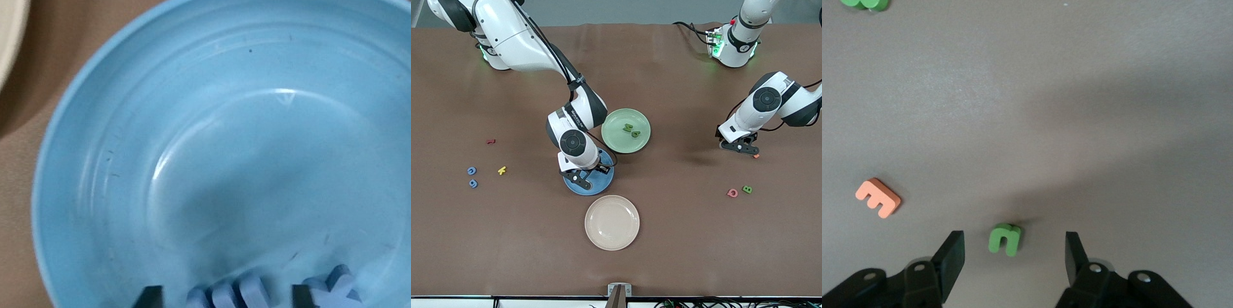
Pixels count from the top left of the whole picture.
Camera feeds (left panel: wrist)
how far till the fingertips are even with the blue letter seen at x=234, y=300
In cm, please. 1.0 cm
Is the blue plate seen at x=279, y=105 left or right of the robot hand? right
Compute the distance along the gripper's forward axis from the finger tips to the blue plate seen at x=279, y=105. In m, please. 0.005 m
